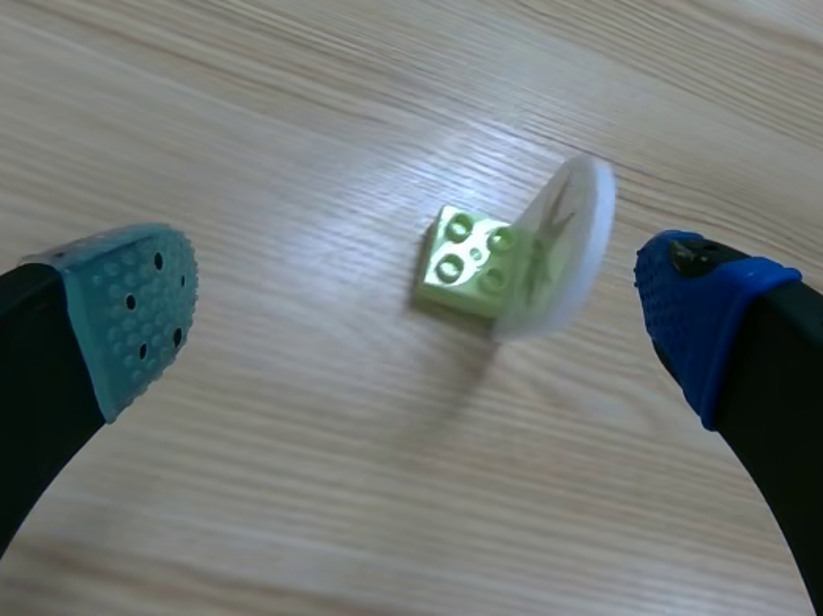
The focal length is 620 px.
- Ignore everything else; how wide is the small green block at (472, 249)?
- The width of the small green block at (472, 249) is 1.3 in.
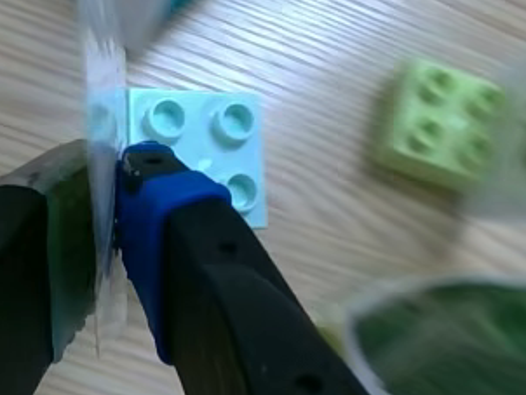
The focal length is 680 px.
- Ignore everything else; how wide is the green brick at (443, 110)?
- The width of the green brick at (443, 110) is 1.3 in.
